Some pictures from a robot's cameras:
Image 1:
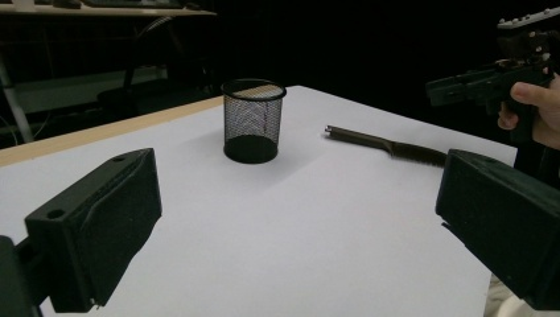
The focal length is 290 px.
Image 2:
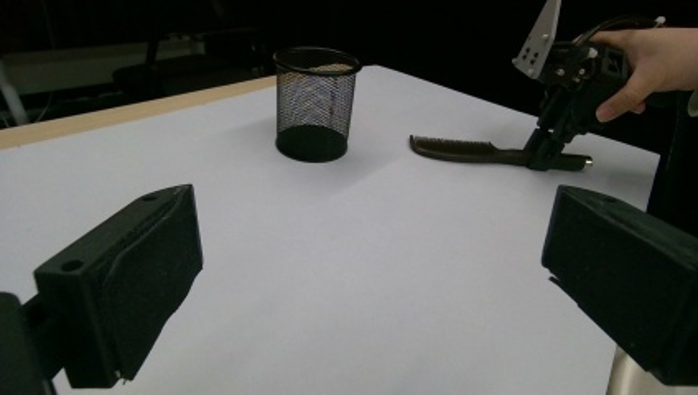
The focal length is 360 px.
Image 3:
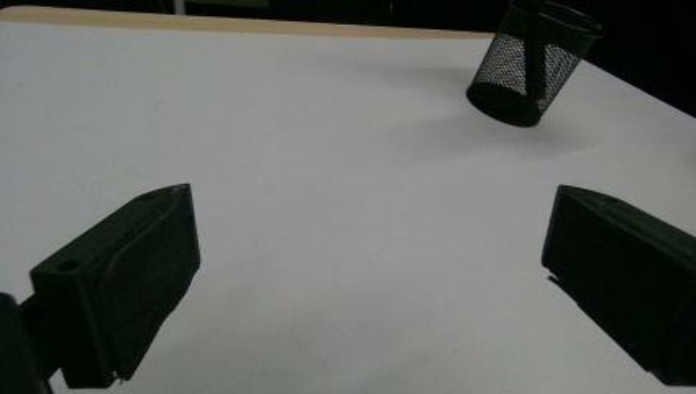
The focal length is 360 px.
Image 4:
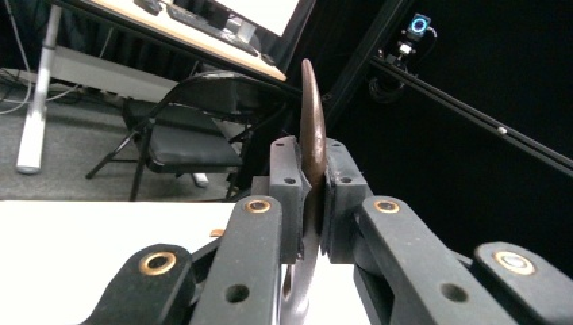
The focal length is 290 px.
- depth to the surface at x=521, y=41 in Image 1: 35.5 centimeters
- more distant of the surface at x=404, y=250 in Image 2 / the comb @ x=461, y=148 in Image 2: The comb @ x=461, y=148 in Image 2
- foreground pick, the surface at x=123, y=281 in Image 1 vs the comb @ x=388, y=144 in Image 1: The surface at x=123, y=281 in Image 1
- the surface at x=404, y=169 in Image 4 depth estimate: 118.4 centimeters
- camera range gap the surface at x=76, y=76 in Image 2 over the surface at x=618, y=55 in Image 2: 105.6 centimeters
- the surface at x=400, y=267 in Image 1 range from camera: 27.3 centimeters
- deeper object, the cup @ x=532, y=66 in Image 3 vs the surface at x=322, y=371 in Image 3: The cup @ x=532, y=66 in Image 3
